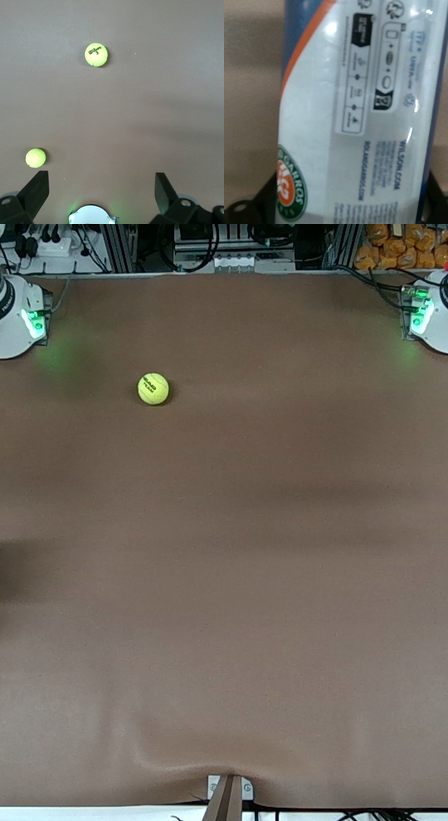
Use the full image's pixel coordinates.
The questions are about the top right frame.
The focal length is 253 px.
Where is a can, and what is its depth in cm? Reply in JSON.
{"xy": [369, 67], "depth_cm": 8.9}
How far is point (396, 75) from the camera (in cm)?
9.1
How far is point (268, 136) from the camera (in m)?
0.162
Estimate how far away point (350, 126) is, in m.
0.092
